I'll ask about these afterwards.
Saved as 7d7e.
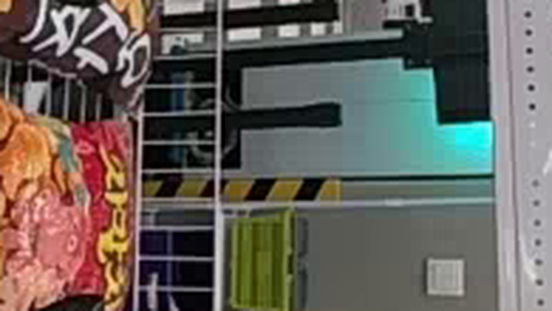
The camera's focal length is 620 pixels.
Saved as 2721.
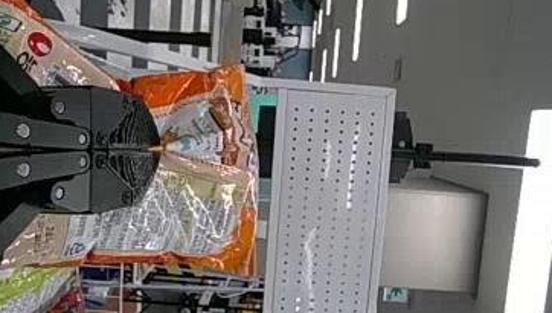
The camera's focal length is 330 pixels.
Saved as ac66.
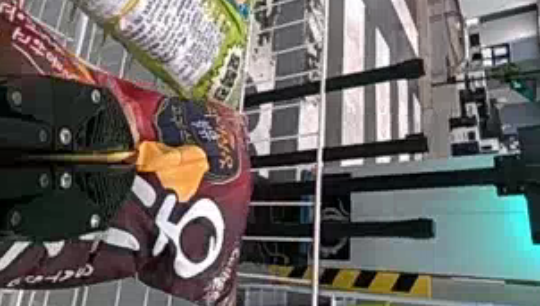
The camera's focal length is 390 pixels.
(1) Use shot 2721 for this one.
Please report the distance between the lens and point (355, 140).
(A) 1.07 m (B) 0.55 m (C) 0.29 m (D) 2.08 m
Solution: B
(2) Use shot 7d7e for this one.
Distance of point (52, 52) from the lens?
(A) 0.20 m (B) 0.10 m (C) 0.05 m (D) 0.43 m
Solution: D
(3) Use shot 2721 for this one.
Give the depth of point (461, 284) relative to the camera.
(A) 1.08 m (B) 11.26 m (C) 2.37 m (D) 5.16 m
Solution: C
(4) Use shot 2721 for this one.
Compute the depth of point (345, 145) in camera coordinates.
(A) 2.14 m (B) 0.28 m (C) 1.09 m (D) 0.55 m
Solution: D
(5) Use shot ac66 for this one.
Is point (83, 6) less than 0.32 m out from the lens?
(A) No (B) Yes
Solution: B
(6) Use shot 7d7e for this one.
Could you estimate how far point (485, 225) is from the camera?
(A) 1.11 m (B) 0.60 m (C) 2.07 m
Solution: C
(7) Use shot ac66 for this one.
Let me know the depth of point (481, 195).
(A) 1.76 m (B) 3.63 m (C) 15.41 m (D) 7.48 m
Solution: A
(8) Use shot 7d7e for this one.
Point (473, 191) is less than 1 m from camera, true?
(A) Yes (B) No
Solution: B
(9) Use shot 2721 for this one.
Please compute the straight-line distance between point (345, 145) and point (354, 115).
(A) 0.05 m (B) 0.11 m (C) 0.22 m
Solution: A
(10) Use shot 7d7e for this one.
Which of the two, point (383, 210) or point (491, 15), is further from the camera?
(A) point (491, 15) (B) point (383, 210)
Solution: B
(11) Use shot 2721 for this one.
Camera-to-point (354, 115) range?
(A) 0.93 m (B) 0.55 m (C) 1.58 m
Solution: B
